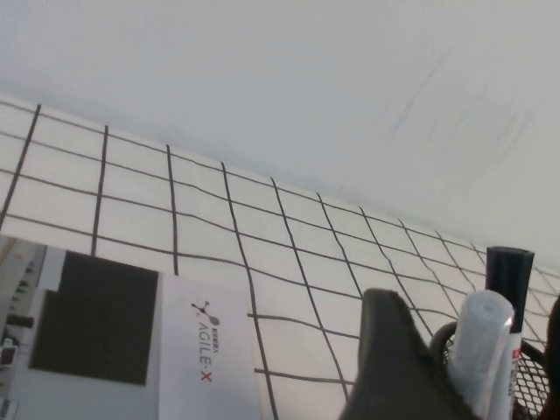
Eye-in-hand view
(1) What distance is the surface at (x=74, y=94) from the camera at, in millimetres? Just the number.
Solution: 428
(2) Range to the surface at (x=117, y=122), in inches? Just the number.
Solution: 18
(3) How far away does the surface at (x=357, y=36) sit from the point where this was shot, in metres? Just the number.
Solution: 0.44
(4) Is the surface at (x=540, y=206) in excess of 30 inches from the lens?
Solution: No
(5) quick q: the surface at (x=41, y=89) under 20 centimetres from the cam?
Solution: No
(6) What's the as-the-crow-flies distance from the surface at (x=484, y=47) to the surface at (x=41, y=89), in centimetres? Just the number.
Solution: 37
